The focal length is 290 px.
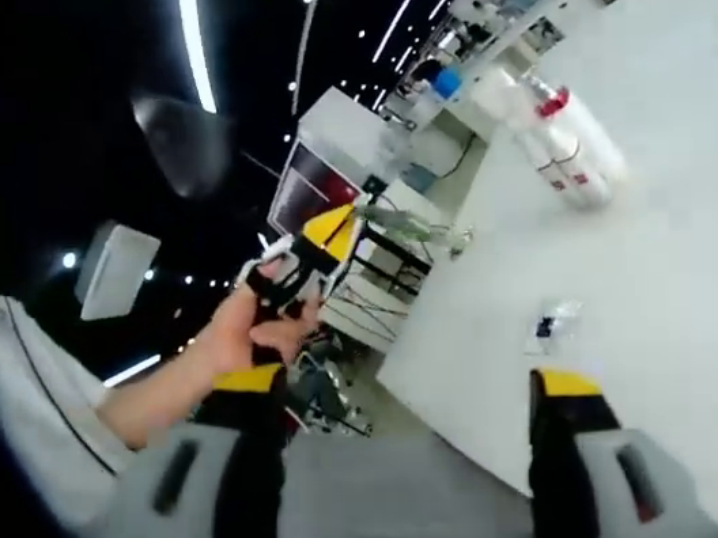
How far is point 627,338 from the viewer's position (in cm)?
14.0

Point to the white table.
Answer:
(687, 294)

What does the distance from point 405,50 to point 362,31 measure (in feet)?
3.193

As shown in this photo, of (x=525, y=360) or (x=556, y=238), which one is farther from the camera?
(x=556, y=238)

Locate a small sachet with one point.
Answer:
(550,324)

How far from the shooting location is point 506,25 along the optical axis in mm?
2619

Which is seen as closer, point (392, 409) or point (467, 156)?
point (392, 409)

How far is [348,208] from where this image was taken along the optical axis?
25.5 cm

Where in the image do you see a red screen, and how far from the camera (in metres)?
(308, 180), 0.727 metres

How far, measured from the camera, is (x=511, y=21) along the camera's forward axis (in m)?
2.489

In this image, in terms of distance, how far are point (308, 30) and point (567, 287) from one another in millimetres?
3667

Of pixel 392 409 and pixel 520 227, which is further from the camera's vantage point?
pixel 392 409

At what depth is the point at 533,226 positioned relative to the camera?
1.097ft

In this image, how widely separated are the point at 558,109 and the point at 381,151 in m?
4.333

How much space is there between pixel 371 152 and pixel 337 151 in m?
0.540

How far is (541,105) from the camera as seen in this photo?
0.671 feet

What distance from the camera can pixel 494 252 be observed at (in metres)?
0.398

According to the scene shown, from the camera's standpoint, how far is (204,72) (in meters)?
1.508

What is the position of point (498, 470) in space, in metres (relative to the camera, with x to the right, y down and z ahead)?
(0.113, 0.187, 0.185)

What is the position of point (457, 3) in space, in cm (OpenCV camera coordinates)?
(141.0, -438.8, 291.0)
